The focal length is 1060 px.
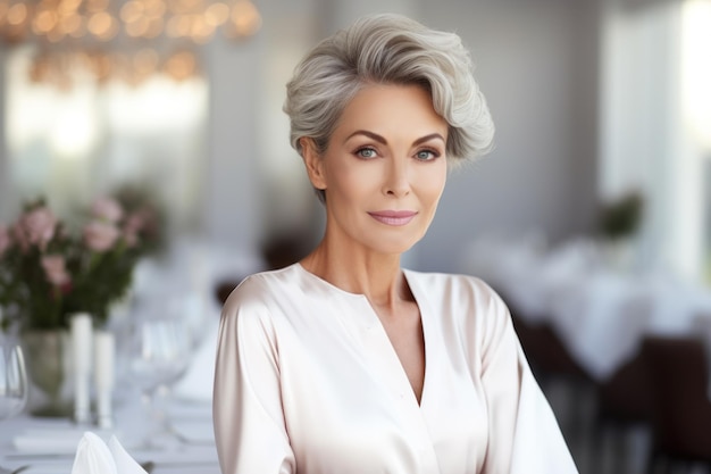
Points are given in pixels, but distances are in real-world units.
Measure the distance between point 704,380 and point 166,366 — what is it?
2.88 m

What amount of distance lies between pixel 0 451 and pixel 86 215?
5.15 ft

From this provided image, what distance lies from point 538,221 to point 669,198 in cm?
239

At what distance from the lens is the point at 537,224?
12227 mm

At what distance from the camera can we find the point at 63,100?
13.2m

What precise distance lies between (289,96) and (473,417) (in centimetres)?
63

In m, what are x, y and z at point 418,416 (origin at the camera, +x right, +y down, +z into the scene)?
(0.10, 0.29, 1.73)

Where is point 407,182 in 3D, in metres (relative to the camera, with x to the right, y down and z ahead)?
(0.09, -0.09, 1.76)

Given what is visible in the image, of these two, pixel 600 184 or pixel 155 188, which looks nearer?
pixel 600 184

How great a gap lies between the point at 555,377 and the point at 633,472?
1930mm

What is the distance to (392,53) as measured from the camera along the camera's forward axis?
1.73 meters

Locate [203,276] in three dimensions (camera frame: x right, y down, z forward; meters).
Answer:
(-0.77, 0.20, 5.36)

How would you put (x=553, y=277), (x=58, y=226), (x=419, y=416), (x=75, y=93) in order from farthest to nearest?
(x=75, y=93)
(x=553, y=277)
(x=58, y=226)
(x=419, y=416)

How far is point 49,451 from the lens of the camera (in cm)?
219

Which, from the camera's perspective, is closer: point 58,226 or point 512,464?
point 512,464

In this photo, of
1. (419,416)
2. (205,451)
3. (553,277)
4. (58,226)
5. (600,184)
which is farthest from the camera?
(600,184)

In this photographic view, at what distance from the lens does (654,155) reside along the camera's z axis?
10.3 m

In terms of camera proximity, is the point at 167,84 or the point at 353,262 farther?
the point at 167,84

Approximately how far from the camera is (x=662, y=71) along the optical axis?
10.2 meters

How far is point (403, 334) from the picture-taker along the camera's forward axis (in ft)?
6.11

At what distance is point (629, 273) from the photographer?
7852 mm

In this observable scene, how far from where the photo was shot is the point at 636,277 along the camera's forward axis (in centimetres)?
753

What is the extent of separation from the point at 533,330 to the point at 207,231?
6.64 m
